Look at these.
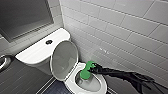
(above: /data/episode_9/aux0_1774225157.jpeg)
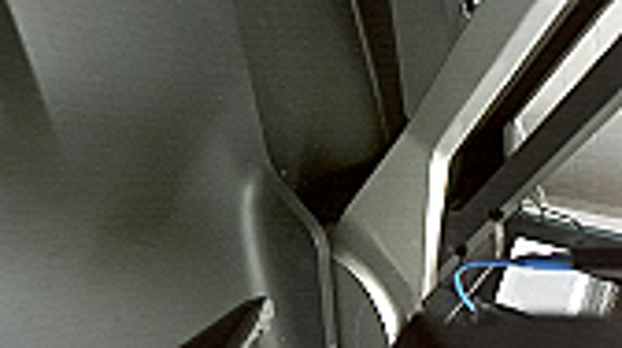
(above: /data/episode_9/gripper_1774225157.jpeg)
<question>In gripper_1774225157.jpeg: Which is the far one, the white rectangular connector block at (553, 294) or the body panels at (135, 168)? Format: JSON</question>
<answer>{"result": "white rectangular connector block"}</answer>
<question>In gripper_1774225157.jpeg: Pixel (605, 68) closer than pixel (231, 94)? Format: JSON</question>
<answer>{"result": true}</answer>
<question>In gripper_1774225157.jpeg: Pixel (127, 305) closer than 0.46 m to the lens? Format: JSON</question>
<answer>{"result": true}</answer>
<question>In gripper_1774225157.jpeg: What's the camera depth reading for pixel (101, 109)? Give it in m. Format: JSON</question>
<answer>{"result_m": 0.18}</answer>
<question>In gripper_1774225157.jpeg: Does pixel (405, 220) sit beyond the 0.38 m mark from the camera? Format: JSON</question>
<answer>{"result": false}</answer>
